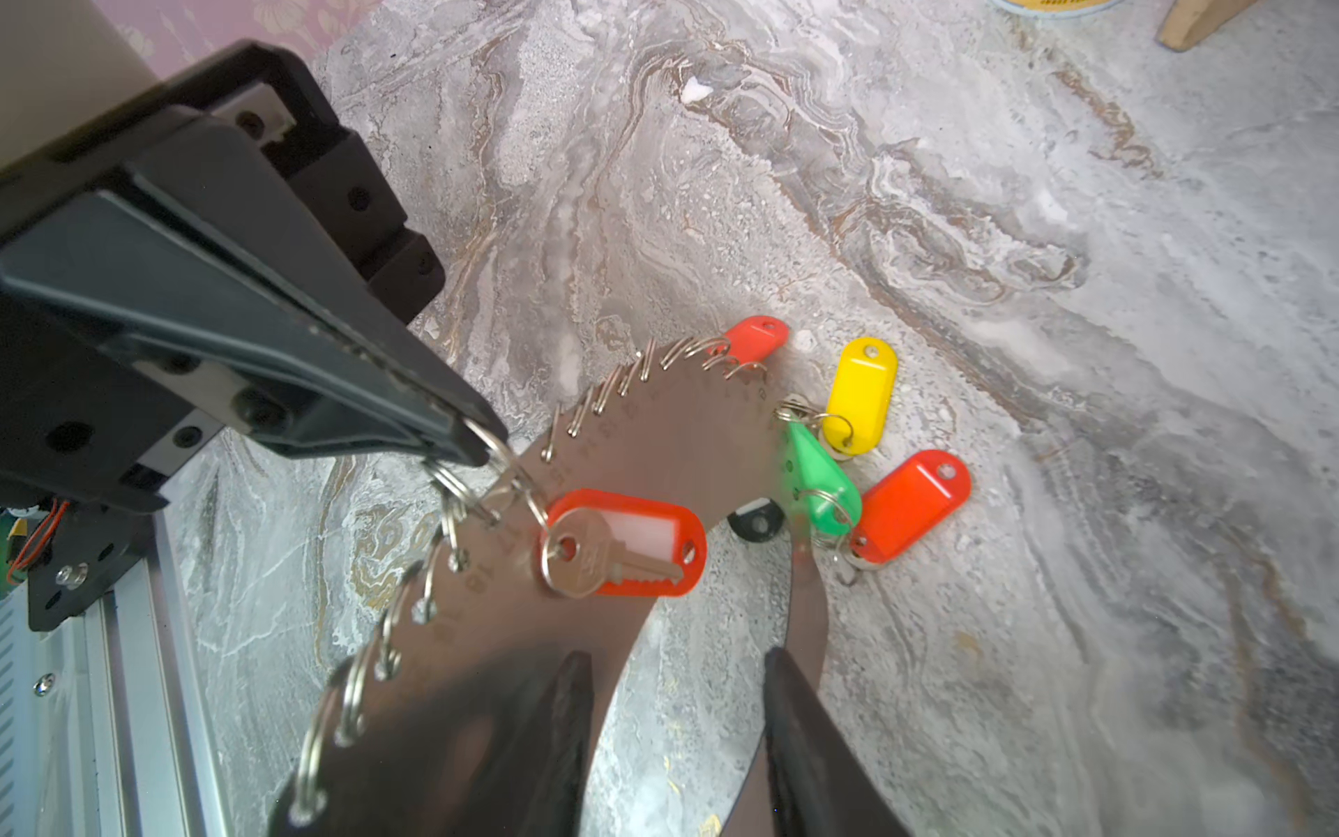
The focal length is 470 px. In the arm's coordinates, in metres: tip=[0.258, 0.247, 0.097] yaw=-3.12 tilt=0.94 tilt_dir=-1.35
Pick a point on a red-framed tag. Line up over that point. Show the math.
Red-framed tag: at (653, 529)
Spot straight below the gripper: (729, 663)
Offset right in the image ≈ -0.005 m
Offset up in the image ≈ 0.028 m
Image right, in the arm's axes = (cos(yaw), sin(yaw)) = (cos(-3.12), sin(-3.12)) = (-1.000, -0.022)
Image up, in the arm's axes = (-sin(yaw), cos(yaw)) = (0.022, -1.000)
Move = offset right × image right + offset up × image up = -0.005 × (-1.000, -0.022) + 0.028 × (0.022, -1.000) = (0.006, -0.028) m
Target = tip + move = (0.258, 0.247) + (0.006, -0.028) = (0.264, 0.219) m
Length of the move = √(0.006² + (-0.028)²) = 0.029 m
Lined up before moving (within 0.02 m)? 0.029 ≥ 0.02, so no
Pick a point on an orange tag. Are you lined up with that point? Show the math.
Orange tag: at (912, 504)
Spot straight below the gripper: (729, 663)
Offset right in the image ≈ 0.069 m
Offset up in the image ≈ 0.047 m
Image right, in the arm's axes = (cos(yaw), sin(yaw)) = (cos(-3.12), sin(-3.12)) = (-1.000, -0.022)
Image up, in the arm's axes = (-sin(yaw), cos(yaw)) = (0.022, -1.000)
Move = offset right × image right + offset up × image up = 0.069 × (-1.000, -0.022) + 0.047 × (0.022, -1.000) = (-0.068, -0.049) m
Target = tip + move = (0.258, 0.247) + (-0.068, -0.049) = (0.190, 0.198) m
Length of the move = √((-0.068)² + (-0.049)²) = 0.084 m
Lined up (within 0.02 m)? 0.084 ≥ 0.02, so no
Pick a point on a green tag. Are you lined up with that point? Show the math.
Green tag: at (818, 478)
Spot straight below the gripper: (729, 663)
Offset right in the image ≈ 0.038 m
Offset up in the image ≈ 0.056 m
Image right, in the arm's axes = (cos(yaw), sin(yaw)) = (cos(-3.12), sin(-3.12)) = (-1.000, -0.022)
Image up, in the arm's axes = (-sin(yaw), cos(yaw)) = (0.022, -1.000)
Move = offset right × image right + offset up × image up = 0.038 × (-1.000, -0.022) + 0.056 × (0.022, -1.000) = (-0.037, -0.057) m
Target = tip + move = (0.258, 0.247) + (-0.037, -0.057) = (0.221, 0.190) m
Length of the move = √((-0.037)² + (-0.057)²) = 0.068 m
Lined up (within 0.02 m)? 0.068 ≥ 0.02, so no
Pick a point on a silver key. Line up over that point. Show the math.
Silver key: at (609, 566)
Spot straight below the gripper: (729, 663)
Offset right in the image ≈ -0.014 m
Offset up in the image ≈ 0.020 m
Image right, in the arm's axes = (cos(yaw), sin(yaw)) = (cos(-3.12), sin(-3.12)) = (-1.000, -0.022)
Image up, in the arm's axes = (-sin(yaw), cos(yaw)) = (0.022, -1.000)
Move = offset right × image right + offset up × image up = -0.014 × (-1.000, -0.022) + 0.020 × (0.022, -1.000) = (0.014, -0.020) m
Target = tip + move = (0.258, 0.247) + (0.014, -0.020) = (0.272, 0.227) m
Length of the move = √(0.014² + (-0.020)²) = 0.024 m
Lined up before moving (within 0.02 m)? 0.024 ≥ 0.02, so no
